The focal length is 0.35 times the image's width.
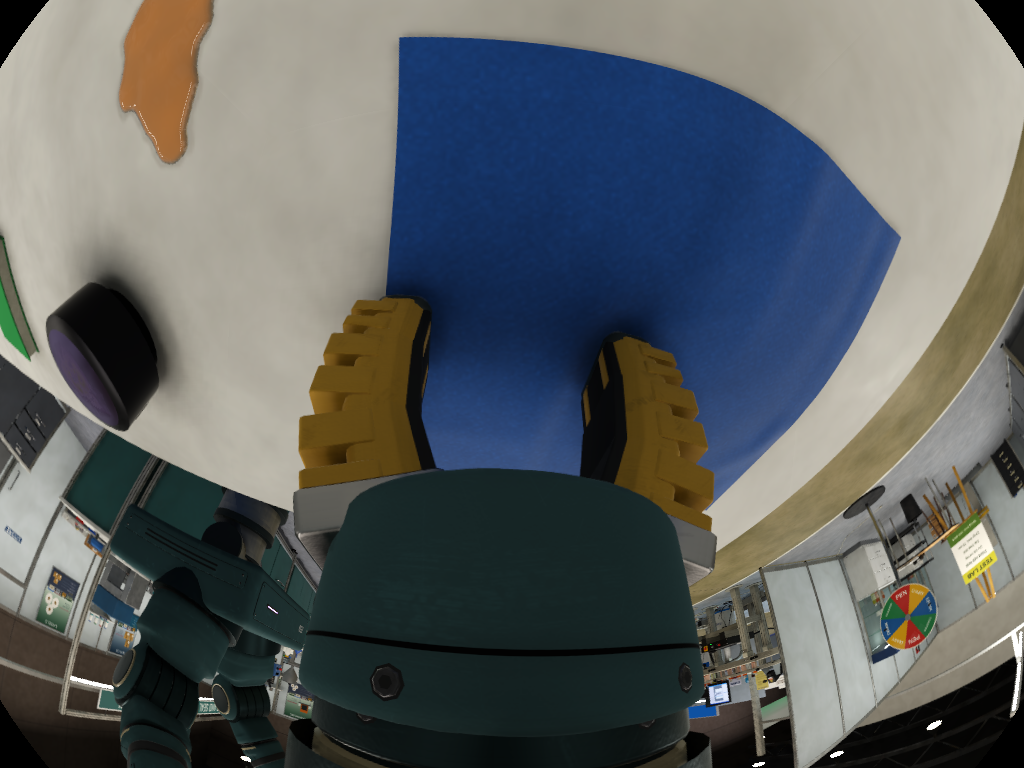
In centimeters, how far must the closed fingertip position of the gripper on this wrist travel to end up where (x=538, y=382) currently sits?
2.2

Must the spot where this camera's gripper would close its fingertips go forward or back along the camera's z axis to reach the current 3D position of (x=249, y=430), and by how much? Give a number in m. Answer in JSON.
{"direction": "forward", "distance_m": 0.051}

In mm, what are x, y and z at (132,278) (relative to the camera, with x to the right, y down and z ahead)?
(-186, -52, 102)

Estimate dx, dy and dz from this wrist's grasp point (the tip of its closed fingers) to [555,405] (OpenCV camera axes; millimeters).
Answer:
(17, 14, 27)

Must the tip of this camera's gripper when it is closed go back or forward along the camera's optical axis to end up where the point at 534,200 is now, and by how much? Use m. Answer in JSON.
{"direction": "back", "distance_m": 0.024}

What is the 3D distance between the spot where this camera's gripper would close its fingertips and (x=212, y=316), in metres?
0.134

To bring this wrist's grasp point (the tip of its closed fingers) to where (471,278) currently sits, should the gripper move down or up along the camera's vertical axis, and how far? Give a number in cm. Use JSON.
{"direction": "up", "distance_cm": 2.8}

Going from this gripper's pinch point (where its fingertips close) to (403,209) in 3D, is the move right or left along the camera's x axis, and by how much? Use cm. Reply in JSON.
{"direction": "left", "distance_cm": 3.2}

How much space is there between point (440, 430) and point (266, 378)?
0.087 metres

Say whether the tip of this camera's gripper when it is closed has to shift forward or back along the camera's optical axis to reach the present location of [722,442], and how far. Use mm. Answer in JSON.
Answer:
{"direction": "forward", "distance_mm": 44}

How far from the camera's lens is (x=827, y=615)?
2501mm

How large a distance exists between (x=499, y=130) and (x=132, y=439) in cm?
37.7

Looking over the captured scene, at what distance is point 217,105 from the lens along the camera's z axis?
0.064 metres

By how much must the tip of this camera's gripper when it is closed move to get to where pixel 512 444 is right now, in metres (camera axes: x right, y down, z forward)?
(0.000, 0.032, 0.044)

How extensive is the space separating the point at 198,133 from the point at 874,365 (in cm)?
31.9

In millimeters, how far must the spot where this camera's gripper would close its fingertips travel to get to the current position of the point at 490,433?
50

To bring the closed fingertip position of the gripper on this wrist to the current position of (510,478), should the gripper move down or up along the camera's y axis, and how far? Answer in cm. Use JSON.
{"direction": "down", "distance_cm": 1.7}

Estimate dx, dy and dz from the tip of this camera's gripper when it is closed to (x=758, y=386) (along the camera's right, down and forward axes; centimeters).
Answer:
(11.1, 0.6, 1.9)

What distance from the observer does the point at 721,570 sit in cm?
278.3

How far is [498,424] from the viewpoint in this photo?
0.155 m
